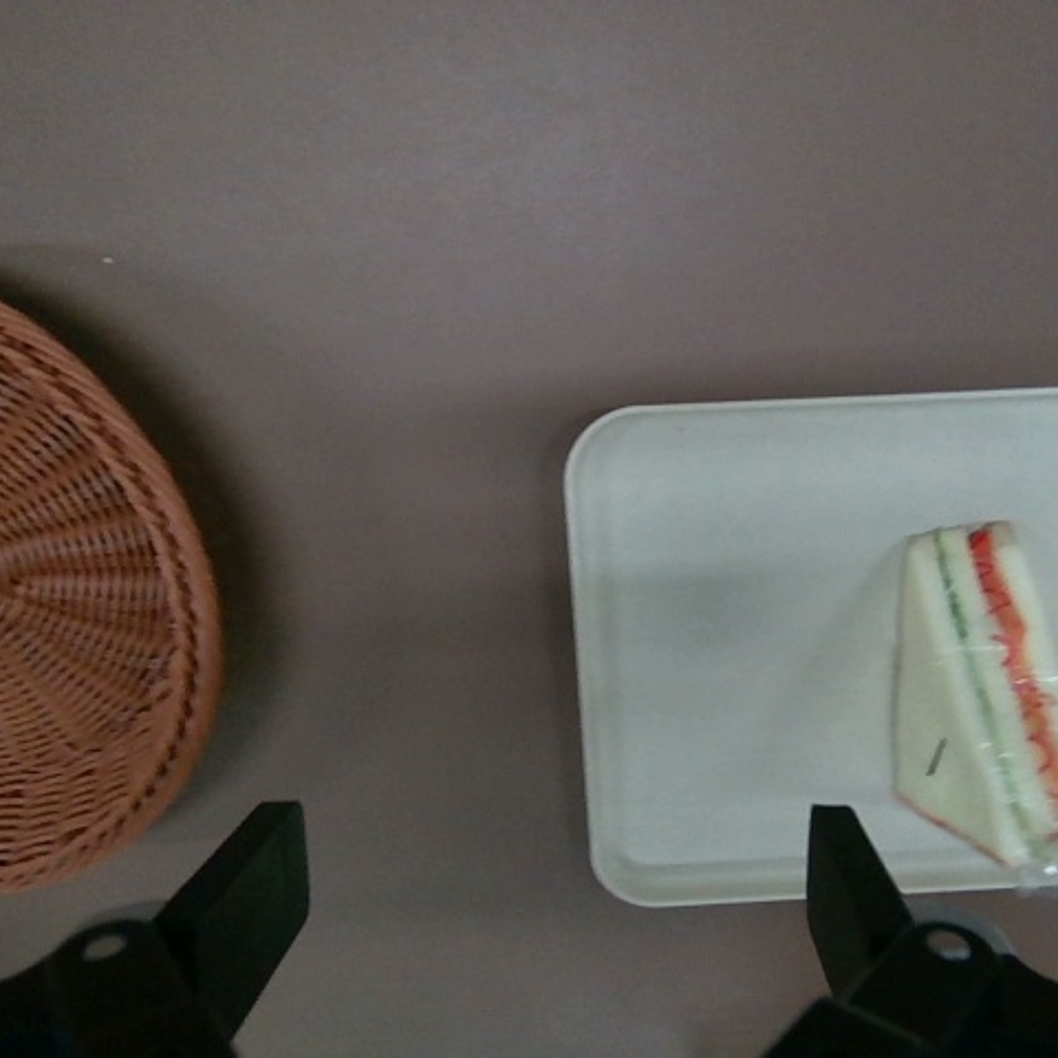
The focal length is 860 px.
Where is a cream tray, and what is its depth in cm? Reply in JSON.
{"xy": [735, 664], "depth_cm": 42.3}
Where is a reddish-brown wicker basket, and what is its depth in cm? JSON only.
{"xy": [25, 640], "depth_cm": 39.5}
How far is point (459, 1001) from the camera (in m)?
0.48
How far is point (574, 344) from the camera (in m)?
0.38
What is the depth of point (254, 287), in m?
0.37
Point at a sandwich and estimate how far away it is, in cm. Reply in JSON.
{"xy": [995, 697], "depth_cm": 35.9}
